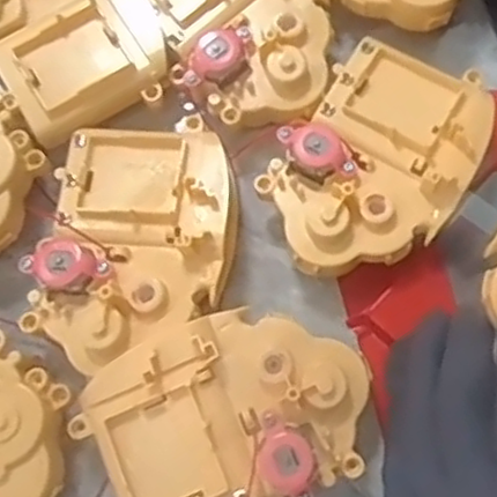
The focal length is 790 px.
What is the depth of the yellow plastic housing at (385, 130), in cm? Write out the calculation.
Edges: (445, 72), (299, 269)
Real span: about 9.7 cm
Span in the image = sqrt((445 - 299)^2 + (269 - 72)^2) = 245 px
Distance = focal length * real span / span in the image = 790 * 9.7 / 245 = 31.3 cm
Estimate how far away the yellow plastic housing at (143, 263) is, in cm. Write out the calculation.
Edges: (90, 127), (90, 377)
Real span: about 9.5 cm
Span in the image = 377 - 127 = 250 px
Distance = focal length * real span / span in the image = 790 * 9.5 / 250 = 30.0 cm
